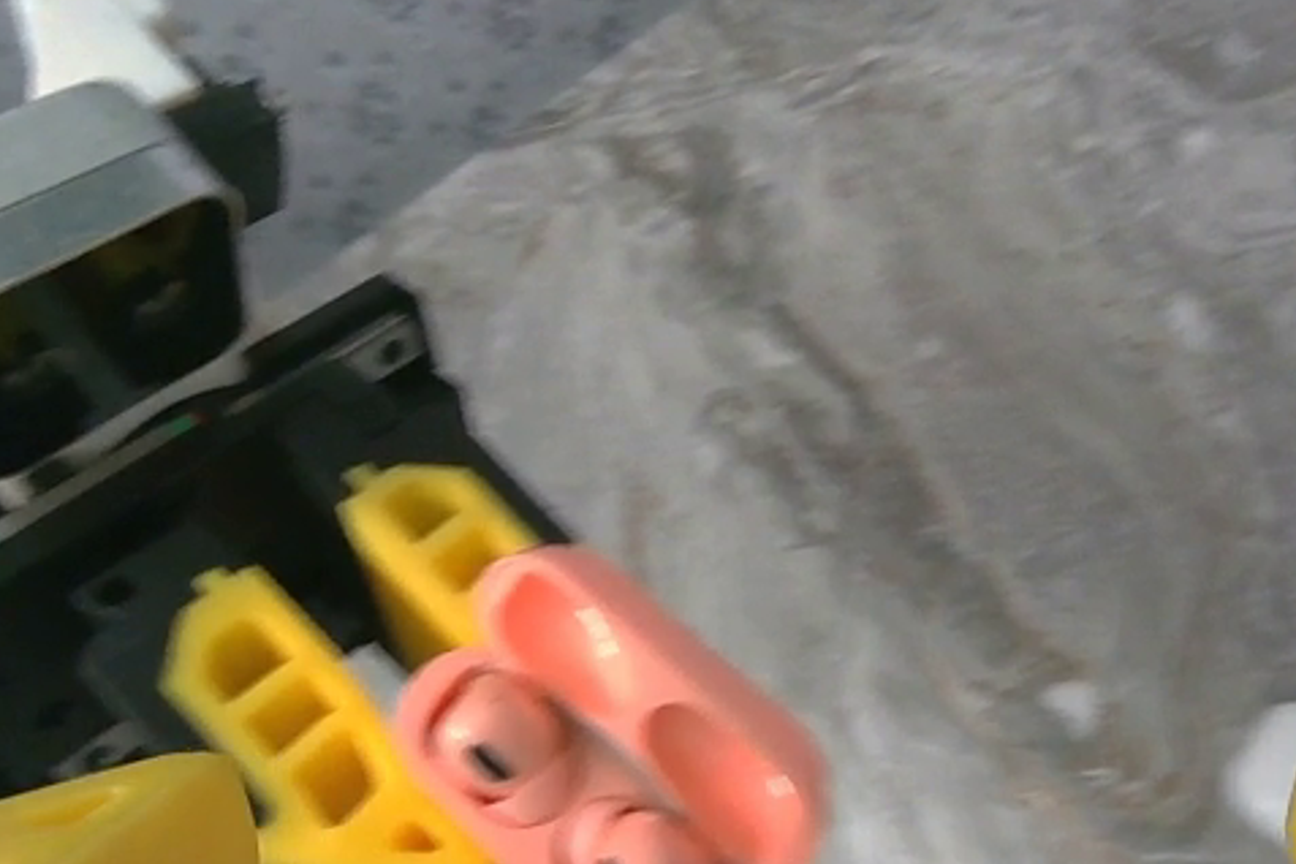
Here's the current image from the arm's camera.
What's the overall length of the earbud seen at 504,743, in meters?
0.021
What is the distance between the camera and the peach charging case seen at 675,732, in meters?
0.146
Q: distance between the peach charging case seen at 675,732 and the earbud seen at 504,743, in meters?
0.023
